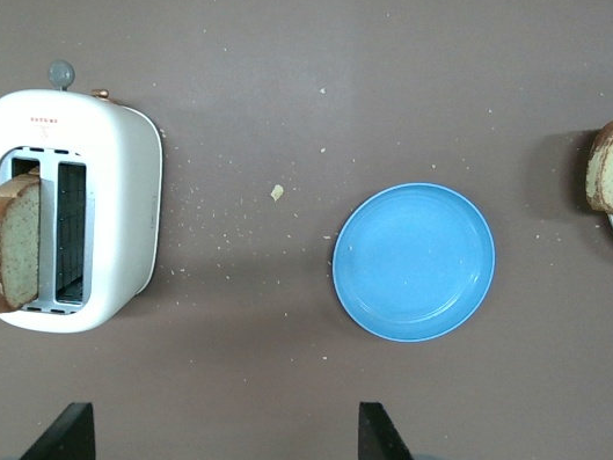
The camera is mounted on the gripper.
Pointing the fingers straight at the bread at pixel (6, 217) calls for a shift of 18.1 cm left and 6.6 cm up.
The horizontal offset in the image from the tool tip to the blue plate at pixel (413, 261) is 20.6 cm right.
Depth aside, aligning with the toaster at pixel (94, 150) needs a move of 13.0 cm left and 12.2 cm up.
